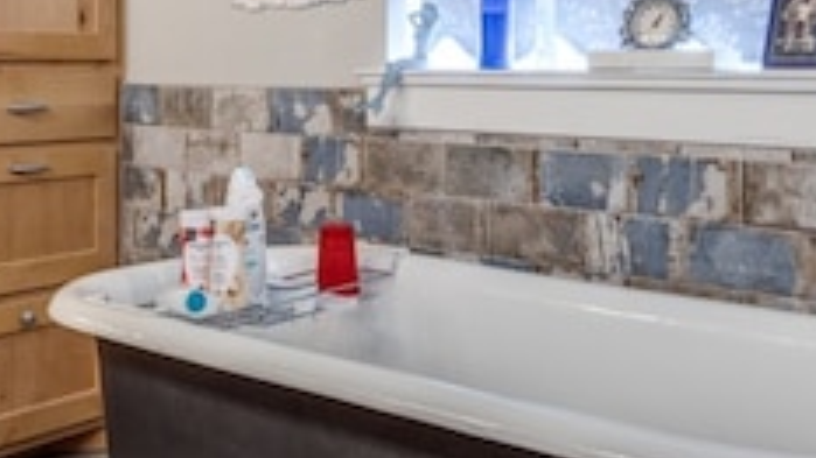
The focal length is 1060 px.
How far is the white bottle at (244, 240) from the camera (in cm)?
182.1
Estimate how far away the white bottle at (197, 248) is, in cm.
178.4
